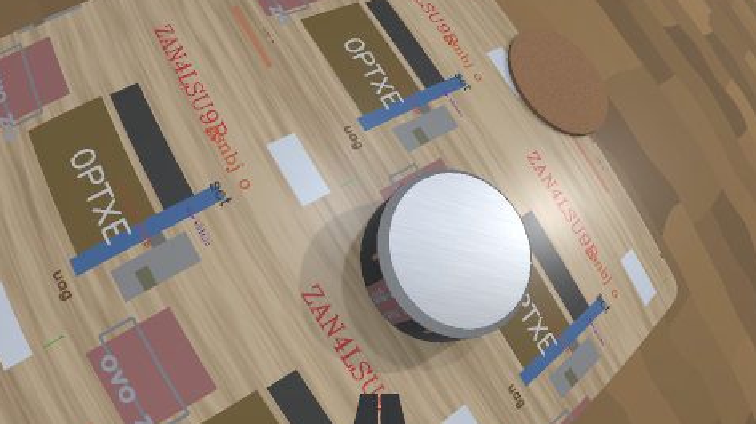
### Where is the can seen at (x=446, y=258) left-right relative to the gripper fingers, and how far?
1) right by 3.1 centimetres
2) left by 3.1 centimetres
1)

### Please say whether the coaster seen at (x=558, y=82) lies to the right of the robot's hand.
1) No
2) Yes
2)

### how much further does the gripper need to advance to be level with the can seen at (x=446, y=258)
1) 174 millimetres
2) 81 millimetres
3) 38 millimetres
2)

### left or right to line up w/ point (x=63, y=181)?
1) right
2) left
2)

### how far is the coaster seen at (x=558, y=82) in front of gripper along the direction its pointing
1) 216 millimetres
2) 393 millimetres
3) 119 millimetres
1)

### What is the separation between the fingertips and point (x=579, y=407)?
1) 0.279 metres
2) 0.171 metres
2)

